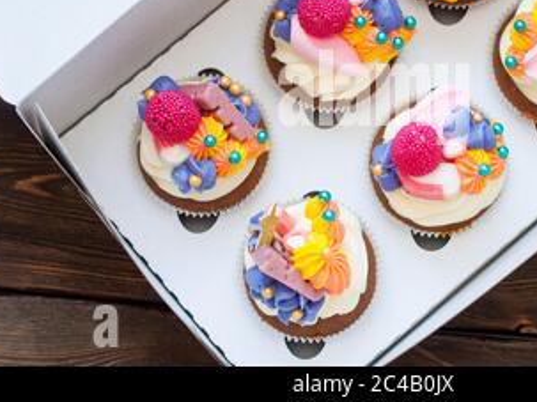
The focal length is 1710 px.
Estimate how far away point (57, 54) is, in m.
0.751
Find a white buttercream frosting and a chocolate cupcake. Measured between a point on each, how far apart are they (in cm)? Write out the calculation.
White buttercream frosting: pixel (536, 87), depth ≈ 82.5 cm
Chocolate cupcake: pixel (334, 39), depth ≈ 81.8 cm
Offset in the image plane ≈ 10.0 cm
Depth offset = 82.5 - 81.8 = 0.7 cm
Distance = √(offset in the image plane² + depth offset²) = √(10.0² + 0.7²) = 10.0 cm
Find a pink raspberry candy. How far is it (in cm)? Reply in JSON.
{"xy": [323, 9], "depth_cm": 79.9}
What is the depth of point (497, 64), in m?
0.840
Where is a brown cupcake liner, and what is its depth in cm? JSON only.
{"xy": [296, 89], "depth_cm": 83.6}
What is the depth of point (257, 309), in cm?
82.2
